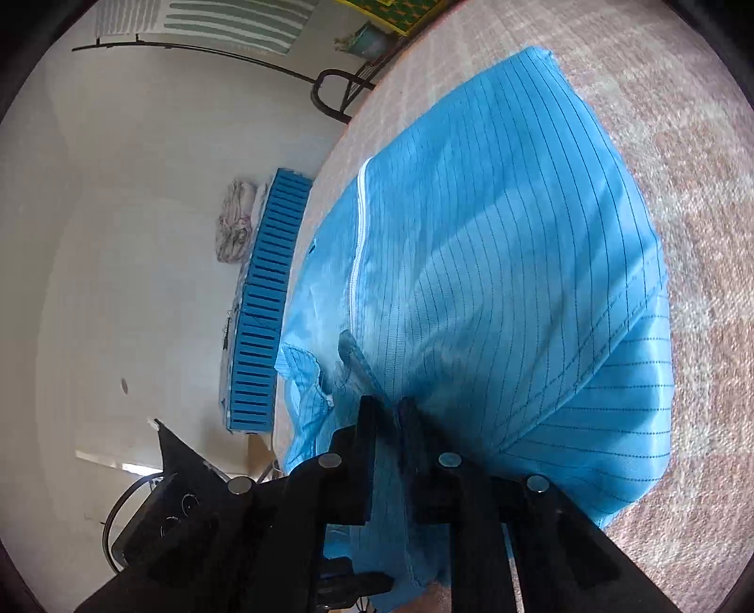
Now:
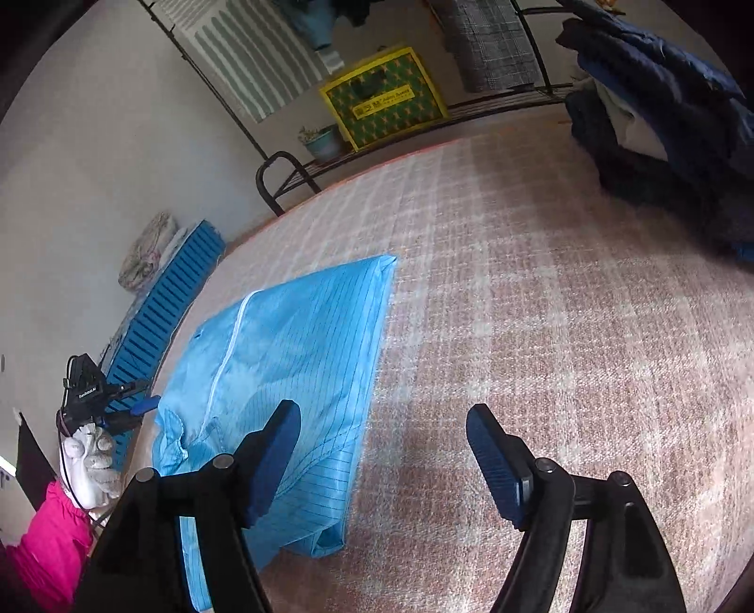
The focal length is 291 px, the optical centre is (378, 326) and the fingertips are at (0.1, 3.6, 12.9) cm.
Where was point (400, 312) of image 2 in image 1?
[597, 107]
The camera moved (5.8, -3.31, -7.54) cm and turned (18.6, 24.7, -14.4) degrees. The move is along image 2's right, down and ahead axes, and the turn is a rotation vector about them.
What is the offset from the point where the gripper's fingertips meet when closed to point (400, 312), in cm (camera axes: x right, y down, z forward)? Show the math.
In image 1: (597, 107)
Lens distortion: too large to triangulate
Estimated depth ≈ 21.0 cm
Right of the camera = (x - centre x) × depth / focal length = (400 - 378) × 21.0 / 291 = 1.6 cm
Down from the camera = (y - centre y) × depth / focal length = (312 - 326) × 21.0 / 291 = -1.0 cm
Offset = (right, down, depth) - fingertips = (1.6, -1.0, 21.0) - (0.1, 3.6, 12.9) = (1.5, -4.6, 8.1) cm
Is that point where the fingertips would close? no
